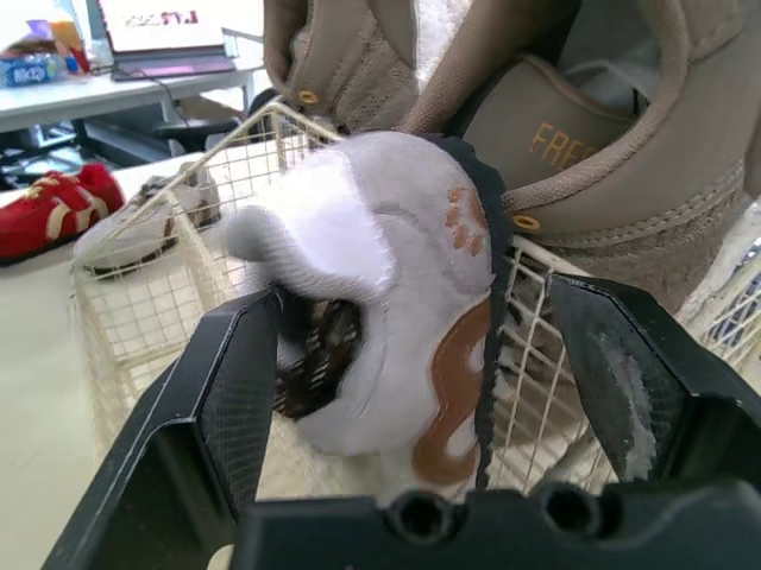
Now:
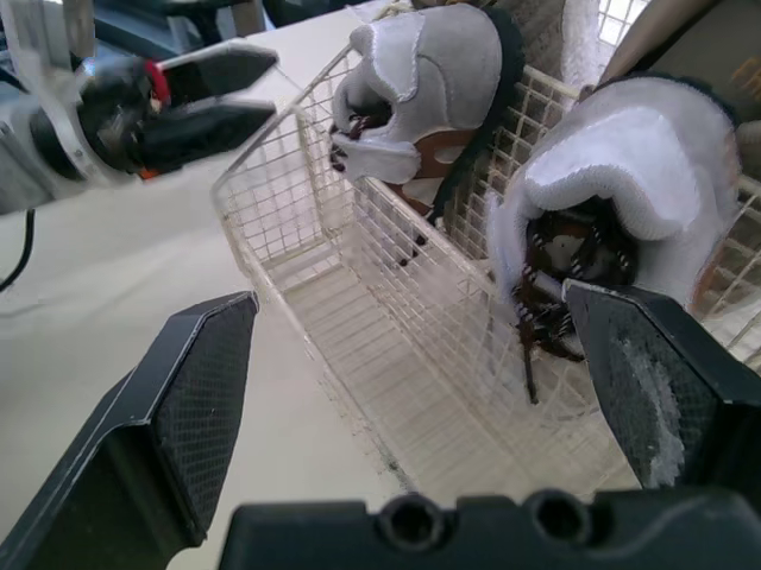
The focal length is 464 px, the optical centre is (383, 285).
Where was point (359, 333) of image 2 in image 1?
hidden
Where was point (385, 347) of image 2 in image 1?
hidden
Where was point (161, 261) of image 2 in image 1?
[40, 348]
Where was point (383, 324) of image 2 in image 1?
hidden
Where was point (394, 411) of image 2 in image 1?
hidden
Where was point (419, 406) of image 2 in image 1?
hidden
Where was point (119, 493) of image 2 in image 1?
on the gripper
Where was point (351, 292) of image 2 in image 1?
hidden
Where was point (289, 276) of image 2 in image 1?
hidden
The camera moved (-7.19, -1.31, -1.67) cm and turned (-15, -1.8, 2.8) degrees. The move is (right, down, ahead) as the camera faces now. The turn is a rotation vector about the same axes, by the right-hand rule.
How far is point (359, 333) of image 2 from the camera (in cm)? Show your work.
Same point in image 1: hidden, so can't triangulate
Depth ≈ 33.7 cm
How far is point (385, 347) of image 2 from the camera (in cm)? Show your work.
Same point in image 1: hidden, so can't triangulate
Depth ≈ 32.8 cm
